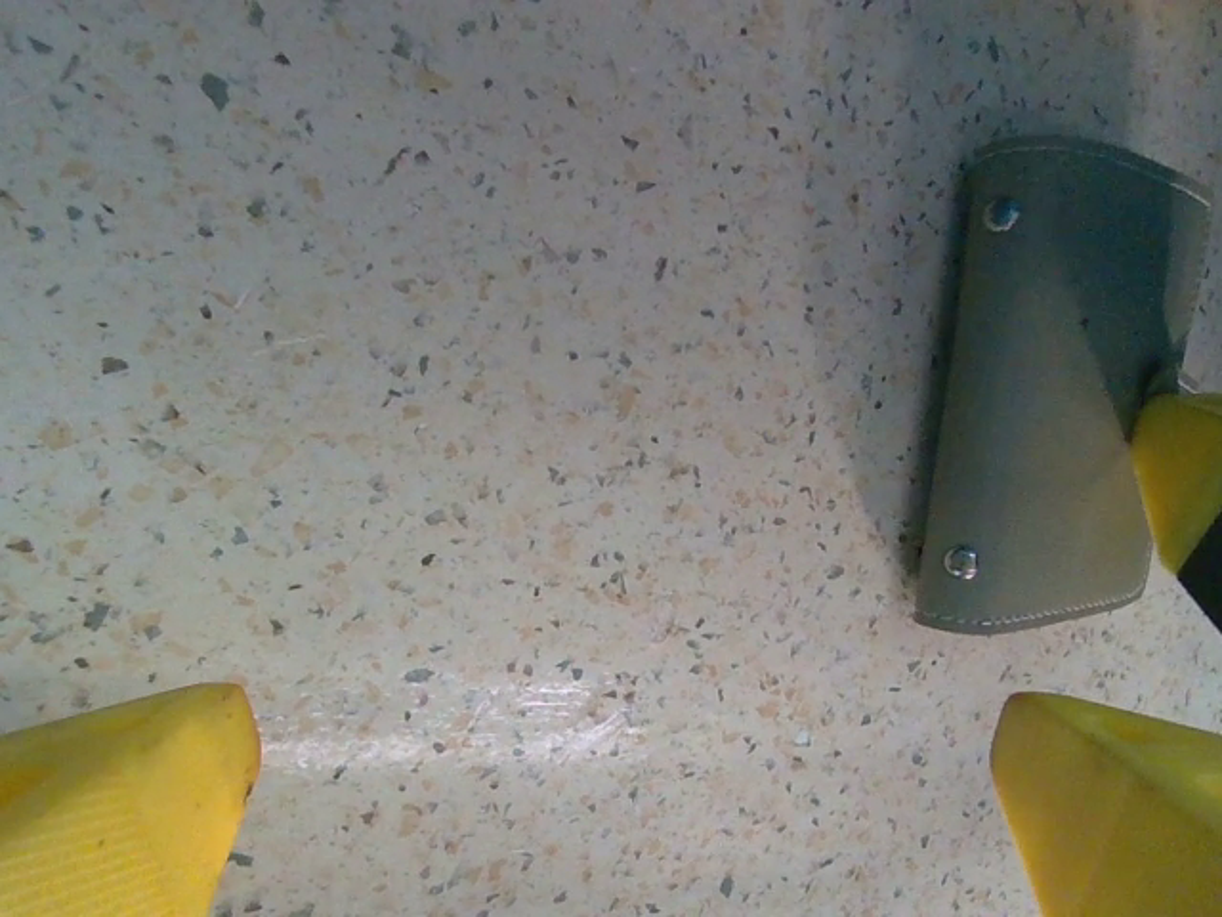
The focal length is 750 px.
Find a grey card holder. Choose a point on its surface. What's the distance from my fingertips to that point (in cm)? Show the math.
Where the fingertips would meet: pixel (621, 730), depth: about 9.3 cm
Grey card holder: pixel (1089, 237), depth: about 15.6 cm
Forward = object depth - fingertip depth = 15.6 - 9.3 = 6.3 cm
Right of the fingertips: about 10.0 cm
Down from the fingertips: about -8.1 cm
Distance = sqrt(forward^2 + right^2 + down^2) = sqrt(6.3^2 + 10.0^2 + (-8.1)^2) = 14.3 cm
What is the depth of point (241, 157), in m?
0.103
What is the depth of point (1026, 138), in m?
0.155
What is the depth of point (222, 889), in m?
0.116
